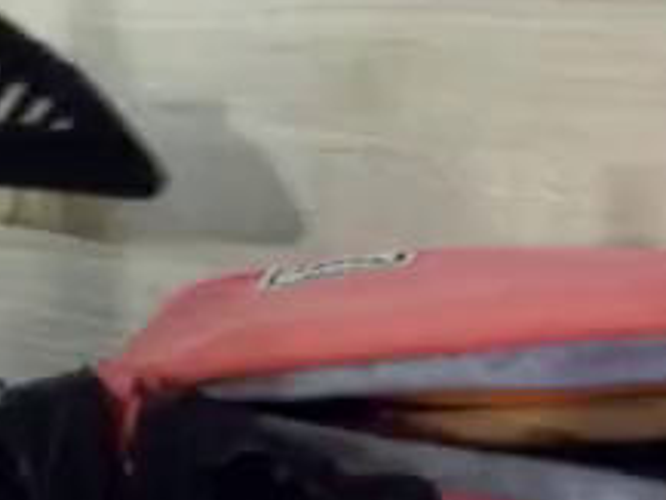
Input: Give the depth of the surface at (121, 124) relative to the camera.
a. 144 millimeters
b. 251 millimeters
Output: b
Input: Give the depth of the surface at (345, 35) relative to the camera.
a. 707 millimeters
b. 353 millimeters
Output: b
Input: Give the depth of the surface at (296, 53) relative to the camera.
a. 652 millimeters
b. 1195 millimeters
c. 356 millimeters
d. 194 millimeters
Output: c
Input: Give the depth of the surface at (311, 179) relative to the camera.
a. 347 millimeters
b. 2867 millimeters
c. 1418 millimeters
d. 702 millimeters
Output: a
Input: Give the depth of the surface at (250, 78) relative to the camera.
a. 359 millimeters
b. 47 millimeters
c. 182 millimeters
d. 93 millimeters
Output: a
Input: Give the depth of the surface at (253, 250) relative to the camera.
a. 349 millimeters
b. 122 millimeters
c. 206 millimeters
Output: a
